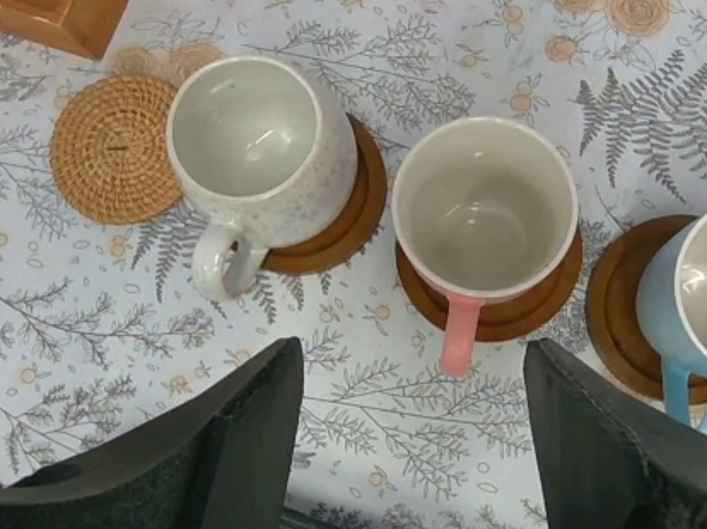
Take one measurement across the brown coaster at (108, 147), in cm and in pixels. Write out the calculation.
Real span ≈ 9.6 cm
Edge pixels: (110, 77), (117, 222)
Apparent span = √((117 - 110)² + (222 - 77)²) = 145 px
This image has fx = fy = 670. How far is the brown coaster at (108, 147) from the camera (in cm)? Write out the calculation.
Distance from the camera = focal length · real span / apparent span = 670 · 9.6 / 145 = 44.4 cm
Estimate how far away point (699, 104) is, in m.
0.411
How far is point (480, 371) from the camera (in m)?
0.393
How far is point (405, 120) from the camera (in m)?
0.420
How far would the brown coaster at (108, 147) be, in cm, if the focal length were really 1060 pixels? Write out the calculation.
Distance from the camera = focal length · real span / apparent span = 1060 · 9.6 / 145 = 70.2 cm
